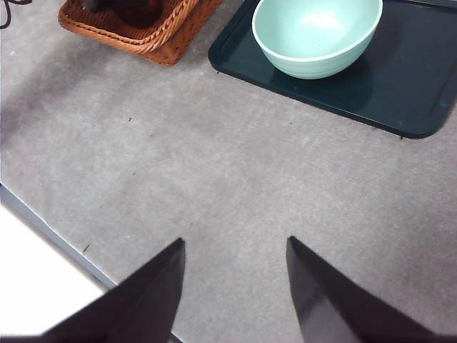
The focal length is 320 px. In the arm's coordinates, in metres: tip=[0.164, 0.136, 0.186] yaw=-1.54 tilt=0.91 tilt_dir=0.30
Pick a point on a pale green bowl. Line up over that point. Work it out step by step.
Pale green bowl: at (311, 38)
Going straight down, the gripper lands at: (299, 300)
Error right in the image ≈ 0.039 m
Error up in the image ≈ 0.272 m
Image right, in the arm's axes = (cos(yaw), sin(yaw)) = (cos(-1.54), sin(-1.54)) = (0.031, -1.000)
Image up, in the arm's axes = (-sin(yaw), cos(yaw)) = (1.000, 0.031)
Move = error right × image right + error up × image up = 0.039 × (0.031, -1.000) + 0.272 × (1.000, 0.031) = (0.273, -0.031) m
Target = tip + move = (0.164, 0.136) + (0.273, -0.031) = (0.437, 0.105) m
Length of the move = √(0.273² + (-0.031)²) = 0.275 m
Already lined up (within 0.02 m)? 0.275 ≥ 0.02, so no
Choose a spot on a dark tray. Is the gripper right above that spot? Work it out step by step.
Dark tray: at (398, 89)
Going straight down, the gripper lands at: (299, 300)
Error right in the image ≈ 0.112 m
Error up in the image ≈ 0.188 m
Image right, in the arm's axes = (cos(yaw), sin(yaw)) = (cos(-1.54), sin(-1.54)) = (0.031, -1.000)
Image up, in the arm's axes = (-sin(yaw), cos(yaw)) = (1.000, 0.031)
Move = error right × image right + error up × image up = 0.112 × (0.031, -1.000) + 0.188 × (1.000, 0.031) = (0.191, -0.106) m
Target = tip + move = (0.164, 0.136) + (0.191, -0.106) = (0.355, 0.030) m
Length of the move = √(0.191² + (-0.106)²) = 0.218 m
Lined up (within 0.02 m)? 0.218 ≥ 0.02, so no
